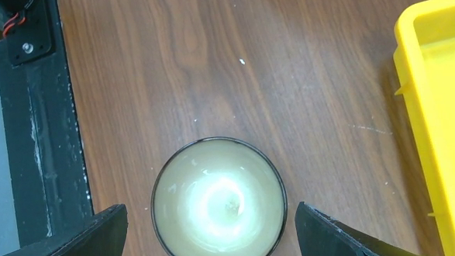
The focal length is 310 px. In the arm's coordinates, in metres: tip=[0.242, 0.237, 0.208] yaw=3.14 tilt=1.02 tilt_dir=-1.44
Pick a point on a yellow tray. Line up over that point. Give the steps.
Yellow tray: pixel (425, 29)
Where the gripper would land: (249, 212)
Gap right in the image: about 0.173 m
Gap up in the image: about 0.170 m
Image right, in the arm's axes = (cos(yaw), sin(yaw)) = (cos(3.14), sin(3.14)) = (-1.000, 0.002)
Image up, in the arm's axes = (-sin(yaw), cos(yaw)) = (-0.002, -1.000)
Move = gap right * image right + gap up * image up = 0.173 * (-1.000, 0.002) + 0.170 * (-0.002, -1.000) = (-0.173, -0.170) m
Goal = tip + move = (0.242, 0.237) + (-0.173, -0.170) = (0.069, 0.067) m
Distance to move = sqrt((-0.173)^2 + (-0.170)^2) = 0.243 m
Lined up to begin with (within 0.02 m)? 0.243 >= 0.02, so no
